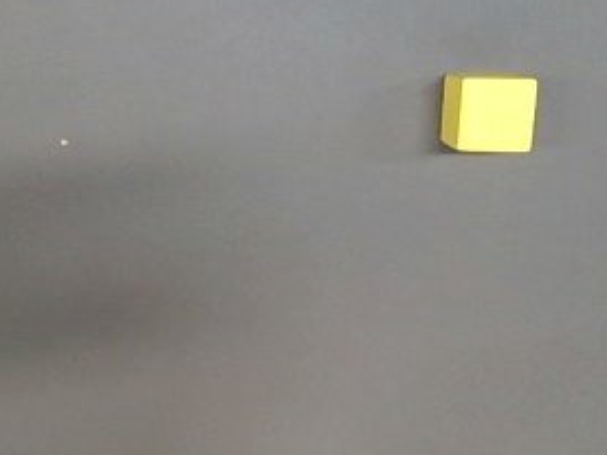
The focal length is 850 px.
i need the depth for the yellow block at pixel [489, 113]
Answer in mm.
577 millimeters
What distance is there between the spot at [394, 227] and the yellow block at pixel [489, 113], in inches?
4.4 inches
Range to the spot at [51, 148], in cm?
60.1 centimeters
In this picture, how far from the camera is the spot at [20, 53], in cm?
58.3 centimeters
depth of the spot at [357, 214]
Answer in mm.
633 millimeters
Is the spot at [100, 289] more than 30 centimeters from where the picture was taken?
Yep
